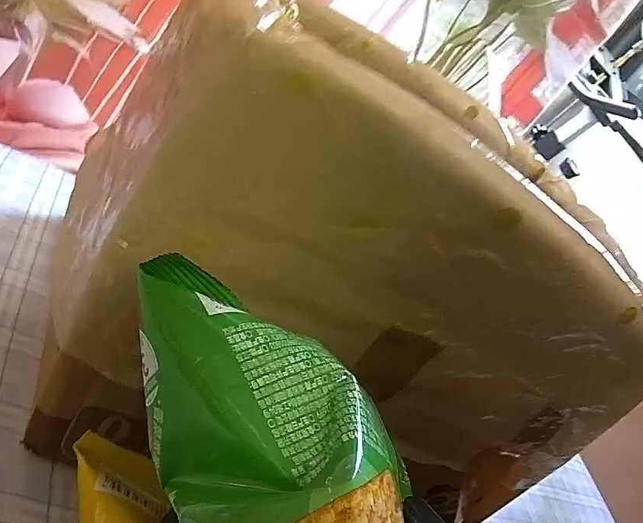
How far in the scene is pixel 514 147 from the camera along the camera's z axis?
406 millimetres

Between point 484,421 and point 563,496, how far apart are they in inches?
14.16

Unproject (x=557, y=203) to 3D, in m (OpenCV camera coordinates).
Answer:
(0.168, -0.047, 0.391)

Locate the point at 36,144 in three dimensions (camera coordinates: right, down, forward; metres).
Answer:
(-0.275, -0.125, 0.512)

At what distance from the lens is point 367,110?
6.38 inches

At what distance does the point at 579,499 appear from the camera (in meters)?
0.545

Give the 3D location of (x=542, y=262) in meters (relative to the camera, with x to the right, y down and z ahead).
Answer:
(0.082, -0.002, 0.204)

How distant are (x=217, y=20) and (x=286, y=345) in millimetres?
96

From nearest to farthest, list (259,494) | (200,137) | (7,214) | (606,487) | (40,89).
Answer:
1. (259,494)
2. (200,137)
3. (7,214)
4. (40,89)
5. (606,487)

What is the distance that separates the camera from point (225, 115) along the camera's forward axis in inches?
6.19

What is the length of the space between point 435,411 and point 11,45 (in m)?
0.457

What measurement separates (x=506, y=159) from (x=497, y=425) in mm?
214

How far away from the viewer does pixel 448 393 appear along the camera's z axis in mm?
242

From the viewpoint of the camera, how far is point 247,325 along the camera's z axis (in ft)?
0.390

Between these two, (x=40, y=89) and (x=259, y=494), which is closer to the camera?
(x=259, y=494)

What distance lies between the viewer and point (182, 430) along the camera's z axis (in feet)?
0.356

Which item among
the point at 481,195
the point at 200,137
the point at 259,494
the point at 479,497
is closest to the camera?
the point at 259,494

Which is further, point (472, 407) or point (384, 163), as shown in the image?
point (472, 407)

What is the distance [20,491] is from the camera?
0.218m

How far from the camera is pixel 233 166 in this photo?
6.54 inches

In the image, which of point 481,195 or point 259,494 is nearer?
point 259,494

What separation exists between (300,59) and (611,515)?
0.640 meters

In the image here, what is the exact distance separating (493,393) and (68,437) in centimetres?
19.2
